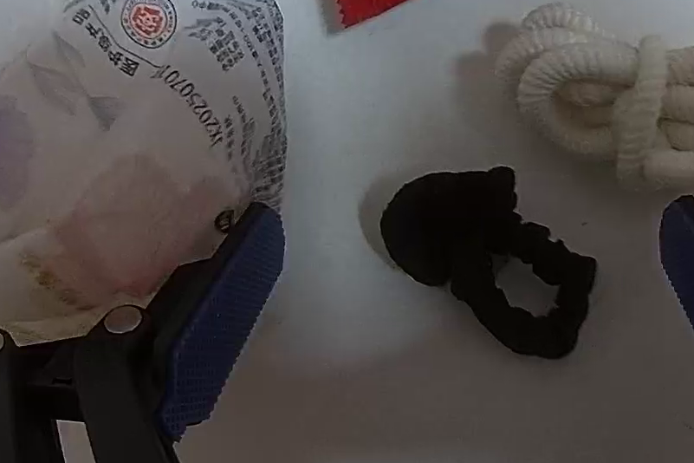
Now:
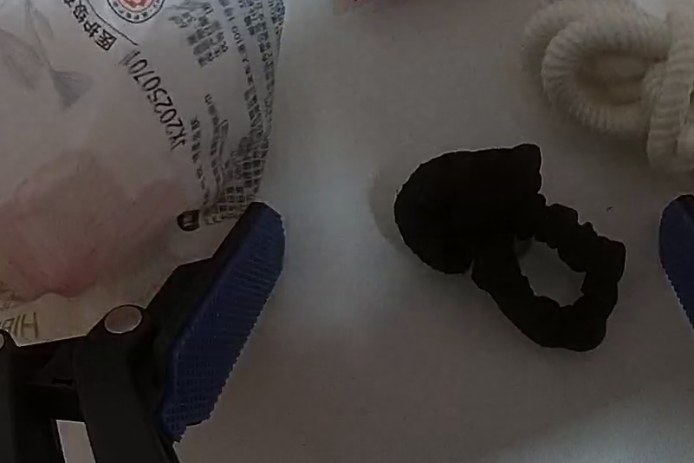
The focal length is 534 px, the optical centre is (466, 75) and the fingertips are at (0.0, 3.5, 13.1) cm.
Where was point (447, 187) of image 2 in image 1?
[429, 206]
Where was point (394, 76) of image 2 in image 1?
[383, 97]
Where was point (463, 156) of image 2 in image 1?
[444, 176]
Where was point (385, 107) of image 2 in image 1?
[376, 124]
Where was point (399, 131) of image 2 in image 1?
[389, 147]
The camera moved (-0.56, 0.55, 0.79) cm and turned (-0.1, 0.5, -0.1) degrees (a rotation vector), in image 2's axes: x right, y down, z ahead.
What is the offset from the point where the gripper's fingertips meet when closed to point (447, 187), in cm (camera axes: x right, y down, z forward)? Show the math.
Match in image 1: (429, 206)
Lens distortion: small
Without the rotation = (429, 206) rotated by (0.1, -0.5, 0.1) degrees = (424, 205)
Disparity in x = 424 − 447 = -23 px
Pixels from centre = 424 − 466 = -42 px
Depth = (focal length × move right − pixels from centre × move ahead) / disparity = (534 × (-0.56) − (-42) × 0.79) / (-23) = (-299.04 − (-33.18)) / (-23) = -265.86 / (-23) = 11.6 cm
Right of the camera = (x − centre x) × depth / focal length = (447 − 466) × 11.6 / 534 = -0.4 cm
Down from the camera = (y − centre y) × depth / focal length = (187 − 75) × 11.6 / 534 = 2.4 cm
From the fingertips = (right, down, depth) − fingertips = (-0.4, 2.4, 11.6) − (0.0, 3.5, 13.1) = (-0.4, -1.1, -1.5) cm
If I closed now, would that point be between the fingertips? maybe
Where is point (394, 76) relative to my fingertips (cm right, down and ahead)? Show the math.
Match in image 1: (383, 97)
Lens distortion: small
Without the rotation = (383, 97) rotated by (0.1, -0.5, 0.1) degrees = (378, 96)
Disparity in y = 96 − 76 = 20 px
Pixels from centre = 96 − 75 = 21 px
Depth = (focal length × move down − pixels from centre × move ahead) / disparity = (534 × 0.55 − 21 × 0.79) / 20 = (293.7 − 16.59) / 20 = 277.11 / 20 = 13.9 cm
Right of the camera = (x − centre x) × depth / focal length = (394 − 466) × 13.9 / 534 = -1.9 cm
Down from the camera = (y − centre y) × depth / focal length = (76 − 75) × 13.9 / 534 = 0.0 cm
From the fingertips = (right, down, depth) − fingertips = (-1.9, 0.0, 13.9) − (0.0, 3.5, 13.1) = (-1.9, -3.5, 0.8) cm
If I closed now, would that point be between the fingertips? no
